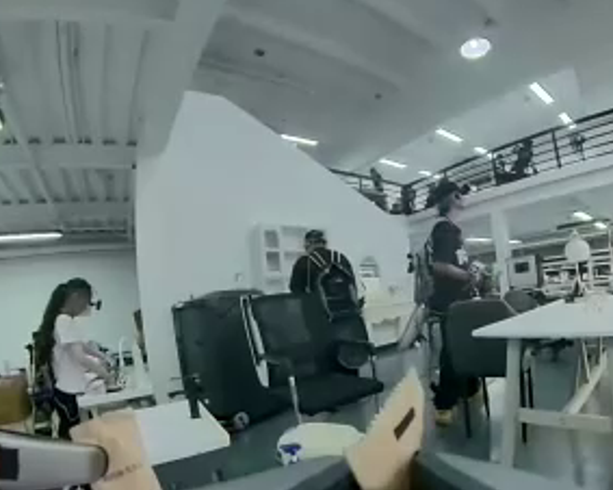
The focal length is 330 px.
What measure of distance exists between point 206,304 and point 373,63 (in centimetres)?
606.5

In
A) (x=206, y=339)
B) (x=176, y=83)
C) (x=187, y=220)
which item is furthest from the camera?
(x=187, y=220)

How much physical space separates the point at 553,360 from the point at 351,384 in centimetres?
250.2

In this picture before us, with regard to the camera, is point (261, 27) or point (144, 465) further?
point (261, 27)

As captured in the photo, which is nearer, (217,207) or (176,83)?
(176,83)

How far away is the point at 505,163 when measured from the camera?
218.70 inches

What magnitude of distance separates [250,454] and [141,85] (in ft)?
8.18

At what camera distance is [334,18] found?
5.35 m

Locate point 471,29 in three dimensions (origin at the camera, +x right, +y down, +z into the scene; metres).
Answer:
(2.703, -4.079, 5.042)

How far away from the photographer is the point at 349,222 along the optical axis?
4706 mm

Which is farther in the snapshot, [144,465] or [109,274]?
[109,274]

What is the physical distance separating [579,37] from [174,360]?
23.263 ft

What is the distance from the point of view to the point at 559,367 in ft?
7.60

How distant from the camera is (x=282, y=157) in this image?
433.9cm

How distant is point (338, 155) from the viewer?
8.81 metres

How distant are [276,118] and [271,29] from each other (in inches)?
96.36

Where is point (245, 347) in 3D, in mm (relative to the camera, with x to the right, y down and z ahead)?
(-481, 763, 2457)

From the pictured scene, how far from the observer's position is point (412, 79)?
652.2 centimetres

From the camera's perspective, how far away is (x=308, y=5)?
199.50 inches

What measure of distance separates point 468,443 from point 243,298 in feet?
6.15

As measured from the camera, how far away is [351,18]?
5317 mm

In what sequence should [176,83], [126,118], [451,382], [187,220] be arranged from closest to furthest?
1. [451,382]
2. [176,83]
3. [126,118]
4. [187,220]

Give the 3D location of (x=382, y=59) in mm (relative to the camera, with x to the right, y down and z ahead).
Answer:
(1342, -3787, 6220)
